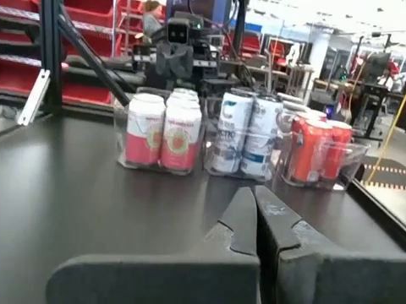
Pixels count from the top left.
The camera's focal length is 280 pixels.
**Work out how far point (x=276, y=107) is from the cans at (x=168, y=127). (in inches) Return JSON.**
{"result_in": 7.9}

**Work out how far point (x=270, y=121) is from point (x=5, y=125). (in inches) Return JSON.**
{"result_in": 22.1}

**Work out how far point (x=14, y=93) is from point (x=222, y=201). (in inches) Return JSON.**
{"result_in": 26.3}

